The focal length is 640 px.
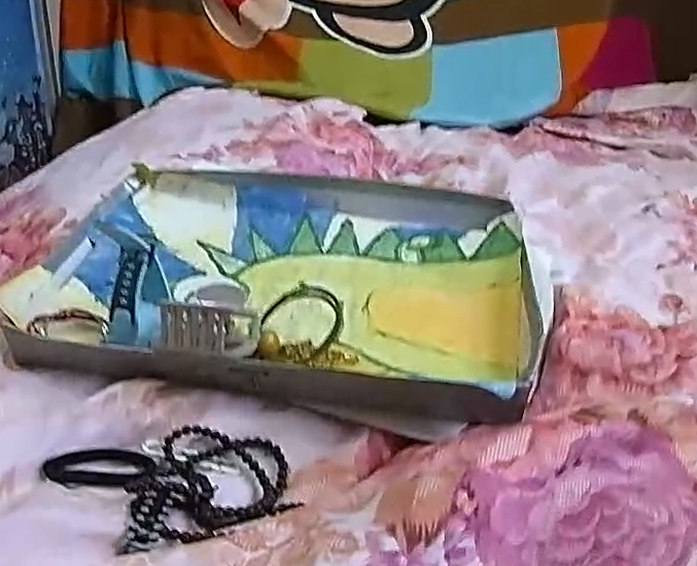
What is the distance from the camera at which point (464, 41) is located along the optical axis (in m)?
1.399

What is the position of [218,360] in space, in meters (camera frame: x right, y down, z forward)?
(-0.074, 0.044, 0.355)

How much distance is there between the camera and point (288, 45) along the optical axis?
4.504 feet

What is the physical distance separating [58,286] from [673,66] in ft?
5.424

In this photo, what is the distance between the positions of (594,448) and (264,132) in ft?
1.813

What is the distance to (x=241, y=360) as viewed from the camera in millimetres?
357

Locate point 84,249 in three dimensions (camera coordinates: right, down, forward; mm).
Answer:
(-215, -33, 493)

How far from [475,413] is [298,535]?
0.136 metres

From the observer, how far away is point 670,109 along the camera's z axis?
1314mm

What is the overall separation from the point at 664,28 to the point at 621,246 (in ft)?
4.155

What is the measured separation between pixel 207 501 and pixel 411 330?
0.193m

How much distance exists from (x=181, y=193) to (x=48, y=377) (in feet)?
0.809

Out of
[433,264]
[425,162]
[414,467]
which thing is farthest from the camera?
[425,162]

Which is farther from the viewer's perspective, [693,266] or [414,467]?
[693,266]

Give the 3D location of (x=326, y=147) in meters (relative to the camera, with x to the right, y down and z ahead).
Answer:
(-0.022, -0.165, 0.762)

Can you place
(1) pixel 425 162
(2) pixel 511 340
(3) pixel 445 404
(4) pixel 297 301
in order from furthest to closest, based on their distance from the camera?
(1) pixel 425 162
(4) pixel 297 301
(2) pixel 511 340
(3) pixel 445 404

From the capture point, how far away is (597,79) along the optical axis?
1331 mm

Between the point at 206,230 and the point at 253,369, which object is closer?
the point at 253,369

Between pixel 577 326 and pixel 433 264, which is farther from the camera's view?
pixel 433 264

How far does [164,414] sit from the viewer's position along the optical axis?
0.357 m

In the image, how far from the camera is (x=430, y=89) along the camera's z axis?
136.7 centimetres

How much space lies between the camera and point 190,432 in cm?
34.4

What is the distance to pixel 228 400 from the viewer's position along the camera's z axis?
14.60 inches
